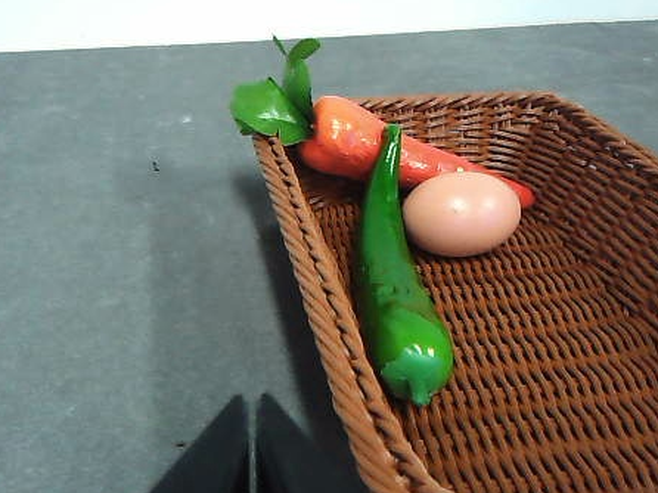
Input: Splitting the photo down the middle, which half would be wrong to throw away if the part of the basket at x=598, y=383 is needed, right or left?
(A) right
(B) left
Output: A
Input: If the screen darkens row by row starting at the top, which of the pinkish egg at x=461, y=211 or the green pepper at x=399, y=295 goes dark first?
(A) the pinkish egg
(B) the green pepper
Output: A
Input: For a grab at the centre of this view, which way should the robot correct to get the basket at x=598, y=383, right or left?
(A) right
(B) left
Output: A
